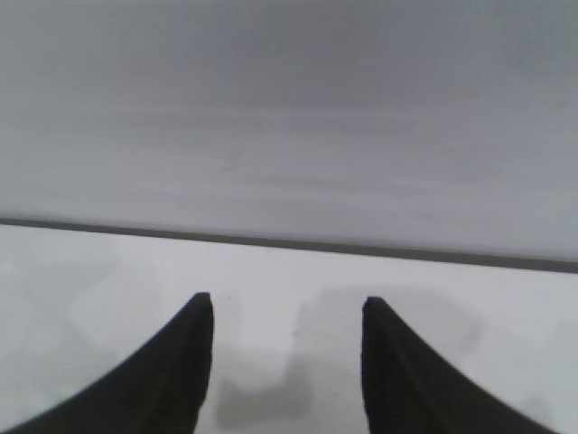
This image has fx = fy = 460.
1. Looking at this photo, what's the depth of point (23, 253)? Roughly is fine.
14 in
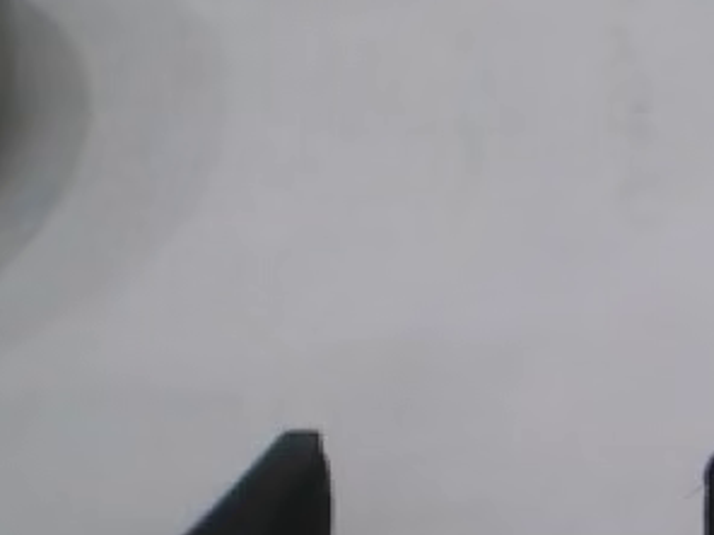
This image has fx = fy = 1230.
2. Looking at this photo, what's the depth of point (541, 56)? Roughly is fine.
17 in
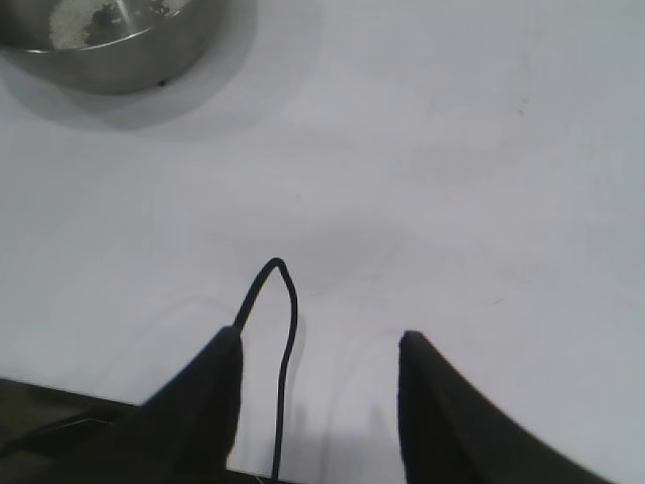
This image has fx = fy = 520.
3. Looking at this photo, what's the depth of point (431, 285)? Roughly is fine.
12 in
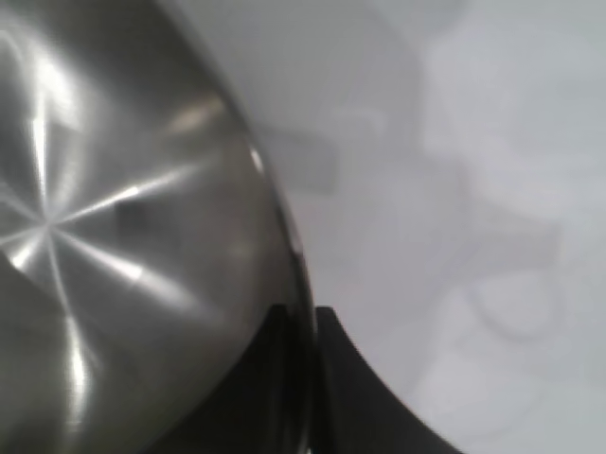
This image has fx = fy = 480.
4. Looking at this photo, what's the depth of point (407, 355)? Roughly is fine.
8 in
